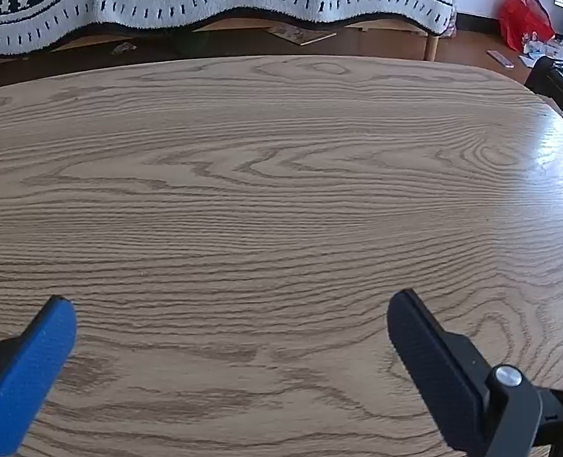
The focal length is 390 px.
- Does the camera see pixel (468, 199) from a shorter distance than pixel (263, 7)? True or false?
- true
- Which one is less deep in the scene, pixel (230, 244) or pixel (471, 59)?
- pixel (230, 244)
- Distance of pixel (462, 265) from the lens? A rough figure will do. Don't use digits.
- ten inches
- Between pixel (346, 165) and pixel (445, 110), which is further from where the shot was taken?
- pixel (445, 110)
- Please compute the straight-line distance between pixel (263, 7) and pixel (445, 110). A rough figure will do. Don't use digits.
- twenty-eight inches
